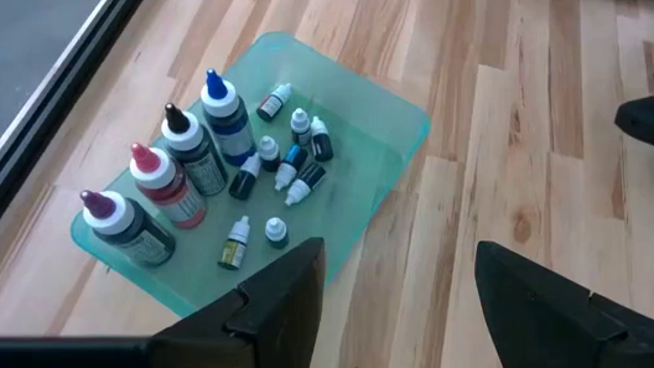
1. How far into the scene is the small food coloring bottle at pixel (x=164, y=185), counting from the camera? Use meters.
0.292 m
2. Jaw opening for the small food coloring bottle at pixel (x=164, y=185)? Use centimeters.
3.2 cm
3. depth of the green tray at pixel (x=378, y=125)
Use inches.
17.1 in
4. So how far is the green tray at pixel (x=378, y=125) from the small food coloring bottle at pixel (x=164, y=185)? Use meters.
0.223 m
